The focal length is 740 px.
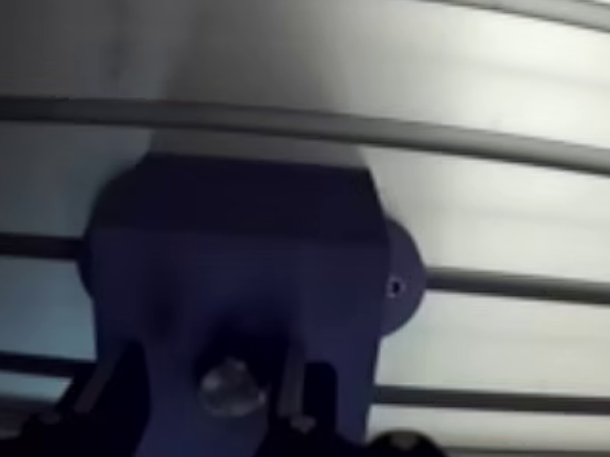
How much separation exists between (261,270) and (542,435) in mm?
165

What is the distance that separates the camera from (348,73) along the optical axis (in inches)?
9.07

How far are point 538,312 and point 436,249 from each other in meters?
0.05

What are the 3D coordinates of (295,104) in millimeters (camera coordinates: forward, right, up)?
(234, -3, 40)

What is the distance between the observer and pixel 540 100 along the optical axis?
0.23 m

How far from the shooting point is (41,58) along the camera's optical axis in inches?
8.96

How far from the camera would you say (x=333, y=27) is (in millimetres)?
225

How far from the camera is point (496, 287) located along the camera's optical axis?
262 millimetres

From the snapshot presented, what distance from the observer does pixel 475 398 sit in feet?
0.91

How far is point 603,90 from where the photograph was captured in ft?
0.76

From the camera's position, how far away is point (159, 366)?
186mm

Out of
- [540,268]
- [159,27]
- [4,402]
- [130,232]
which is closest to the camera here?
[130,232]

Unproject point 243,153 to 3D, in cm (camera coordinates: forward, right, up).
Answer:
(24.0, -2.0, 2.5)

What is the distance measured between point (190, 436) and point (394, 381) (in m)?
0.10

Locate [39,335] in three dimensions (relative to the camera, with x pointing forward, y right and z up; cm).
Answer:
(26.4, -10.1, -3.9)

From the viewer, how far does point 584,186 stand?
0.24 m

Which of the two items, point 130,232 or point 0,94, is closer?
point 130,232

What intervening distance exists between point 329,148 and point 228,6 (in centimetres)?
5.7

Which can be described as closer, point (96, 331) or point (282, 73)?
point (96, 331)

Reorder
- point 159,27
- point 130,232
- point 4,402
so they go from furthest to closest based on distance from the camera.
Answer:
point 4,402
point 159,27
point 130,232

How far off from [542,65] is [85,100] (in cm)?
15.2

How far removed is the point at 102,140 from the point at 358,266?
0.355ft

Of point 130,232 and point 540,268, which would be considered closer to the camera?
point 130,232
